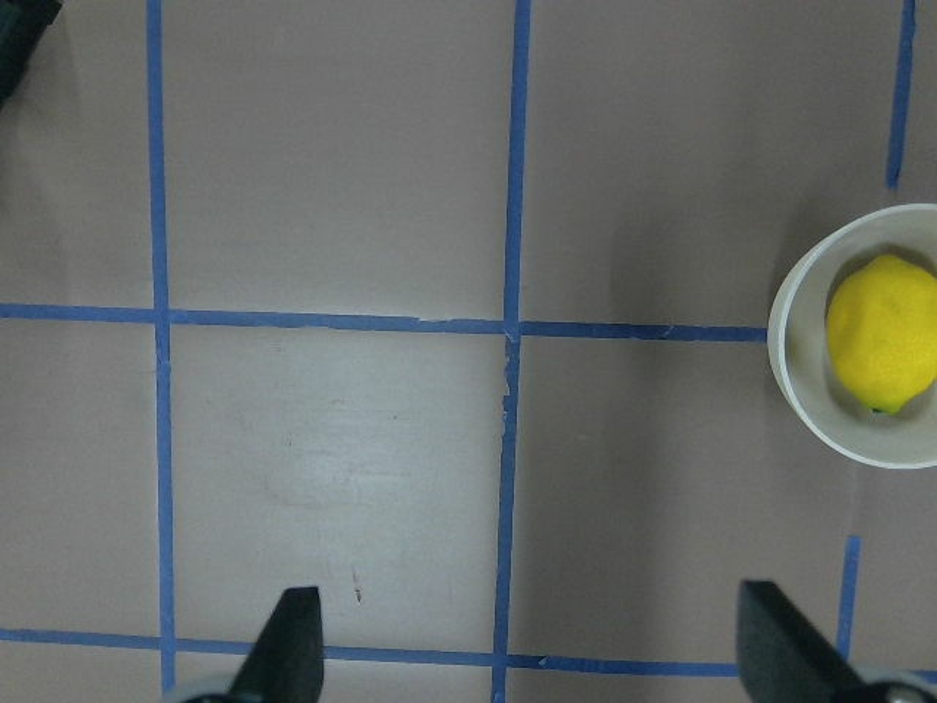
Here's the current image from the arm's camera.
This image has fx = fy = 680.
- can u tell if the bowl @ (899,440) is left or right of gripper
= right
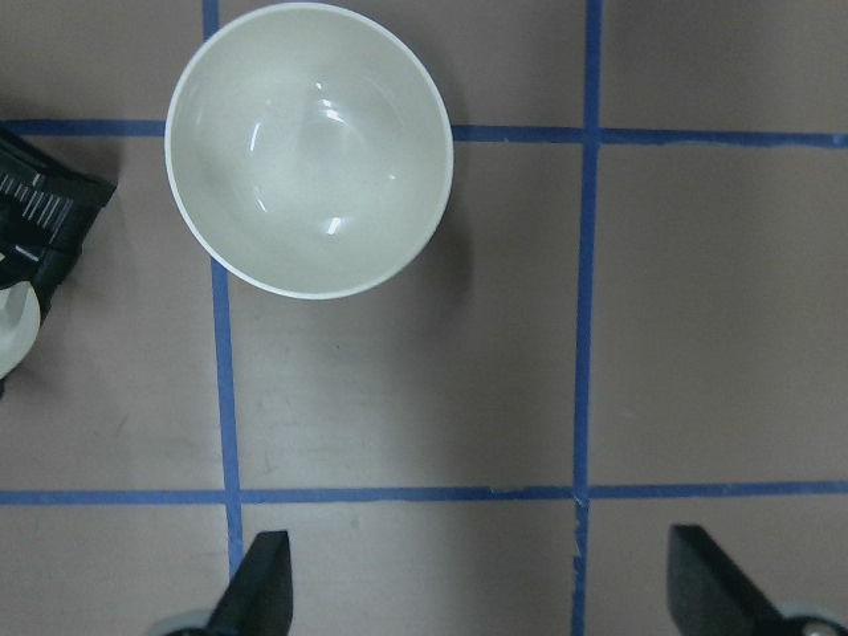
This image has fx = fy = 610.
- can u tell if the bowl @ (310,145) is left or right of gripper
= left
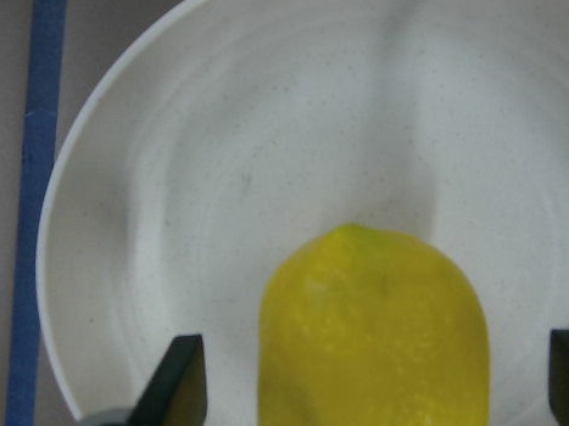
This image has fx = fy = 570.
- can u tell if the bowl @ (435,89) is left or right of gripper
= right
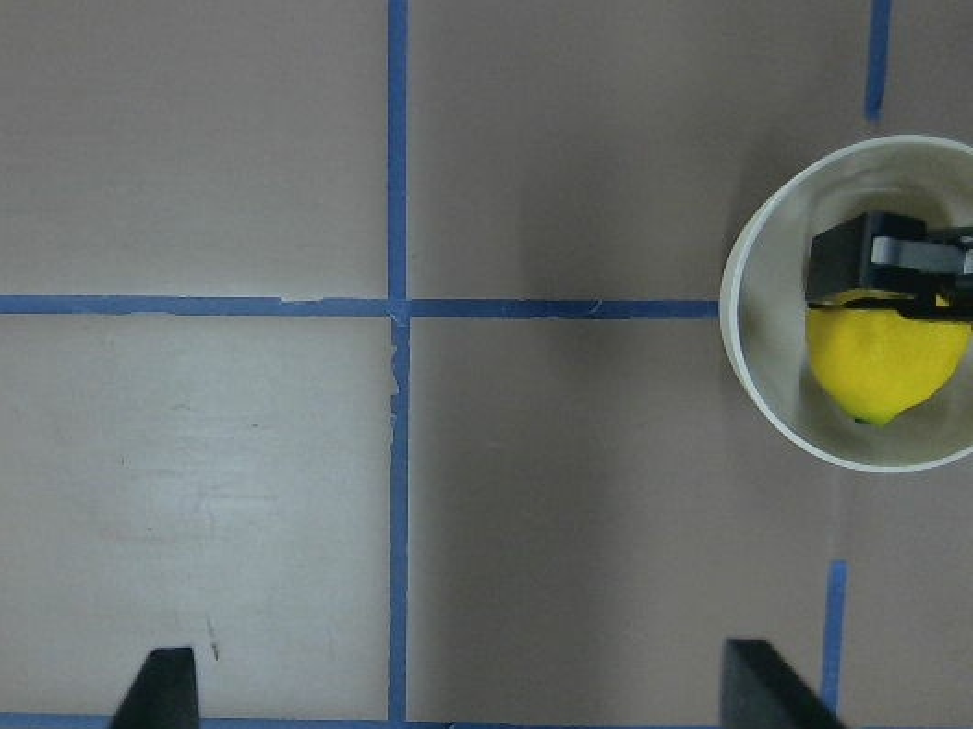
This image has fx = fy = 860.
- can u tell if the bowl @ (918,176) is left or right of gripper
= right
